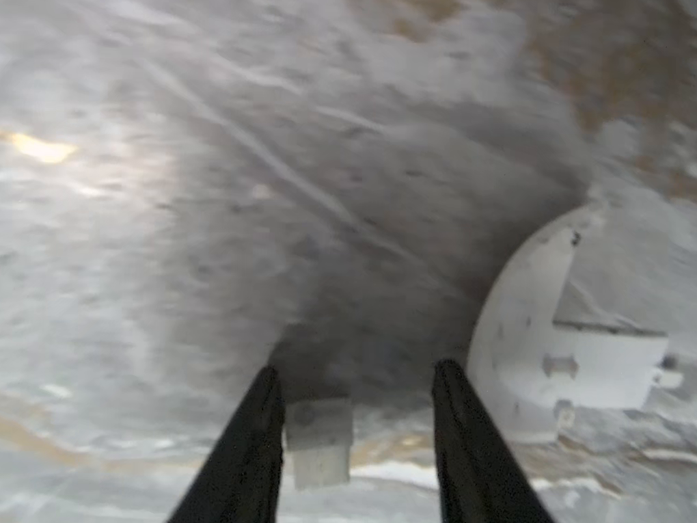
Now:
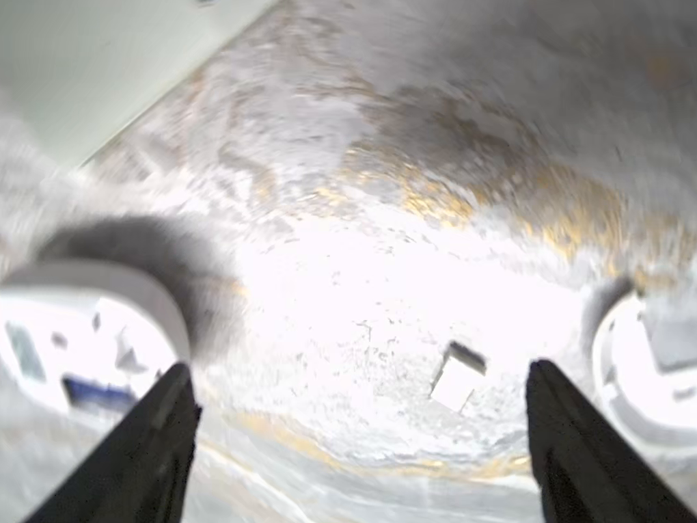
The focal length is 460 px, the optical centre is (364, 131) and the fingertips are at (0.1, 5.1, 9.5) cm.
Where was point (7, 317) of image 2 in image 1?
out of view
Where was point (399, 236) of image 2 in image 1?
[290, 30]
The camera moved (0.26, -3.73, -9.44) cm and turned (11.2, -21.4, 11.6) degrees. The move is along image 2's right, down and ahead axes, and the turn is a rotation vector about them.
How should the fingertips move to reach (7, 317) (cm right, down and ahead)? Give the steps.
In image 1: out of view, so can't triangulate
Depth ≈ 17.9 cm
Right of the camera ≈ -13.9 cm
Down from the camera ≈ 6.8 cm
From the fingertips = (right, down, depth) - fingertips = (-13.9, 6.8, 17.9) - (0.1, 5.1, 9.5) = (-14.0, 1.7, 8.4) cm
Between the fingers? no
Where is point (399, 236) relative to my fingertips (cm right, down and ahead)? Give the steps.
In image 1: (290, 30)
Lens distortion: small, but non-square pixels can throw off triangulation
Depth ≈ 17.2 cm
Right of the camera ≈ 1.3 cm
Down from the camera ≈ 3.6 cm
From the fingertips = (right, down, depth) - fingertips = (1.3, 3.6, 17.2) - (0.1, 5.1, 9.5) = (1.2, -1.5, 7.7) cm
Between the fingers? no
